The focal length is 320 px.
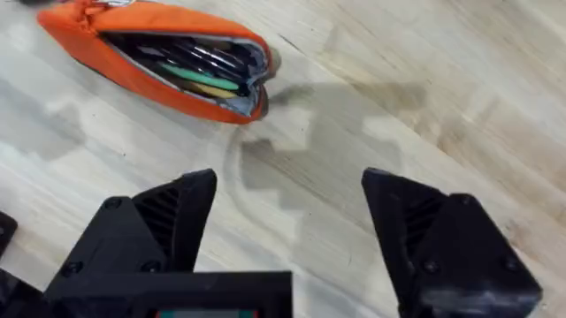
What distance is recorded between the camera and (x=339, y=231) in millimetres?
415

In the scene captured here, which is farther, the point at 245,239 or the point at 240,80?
the point at 245,239

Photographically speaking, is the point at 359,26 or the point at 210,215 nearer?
the point at 359,26

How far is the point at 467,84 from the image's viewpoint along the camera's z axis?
382mm

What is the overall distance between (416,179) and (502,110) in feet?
0.427

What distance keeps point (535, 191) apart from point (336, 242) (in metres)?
0.257

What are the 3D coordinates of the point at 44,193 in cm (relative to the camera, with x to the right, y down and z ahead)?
(-30.6, 4.9, 40.8)

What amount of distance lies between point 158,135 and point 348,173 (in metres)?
0.238

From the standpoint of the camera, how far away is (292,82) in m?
0.383

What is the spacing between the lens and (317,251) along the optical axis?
1.377ft

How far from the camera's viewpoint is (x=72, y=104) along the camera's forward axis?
0.389 metres

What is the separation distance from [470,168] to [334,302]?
24.6 centimetres

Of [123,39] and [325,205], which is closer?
[123,39]

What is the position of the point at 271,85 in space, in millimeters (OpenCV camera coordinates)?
(-18, -82, 384)

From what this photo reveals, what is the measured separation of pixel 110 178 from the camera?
0.404 meters

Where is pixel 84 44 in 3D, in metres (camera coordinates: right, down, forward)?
(-0.189, -0.103, 0.302)

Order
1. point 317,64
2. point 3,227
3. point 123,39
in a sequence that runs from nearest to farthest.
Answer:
point 123,39, point 317,64, point 3,227

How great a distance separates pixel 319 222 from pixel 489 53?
28.4 centimetres

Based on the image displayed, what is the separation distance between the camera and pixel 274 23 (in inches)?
14.64

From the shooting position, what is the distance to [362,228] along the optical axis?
414mm

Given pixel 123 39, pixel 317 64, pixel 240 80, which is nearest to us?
pixel 123 39

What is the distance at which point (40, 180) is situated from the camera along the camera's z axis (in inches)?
15.95

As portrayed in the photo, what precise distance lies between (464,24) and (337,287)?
359 millimetres
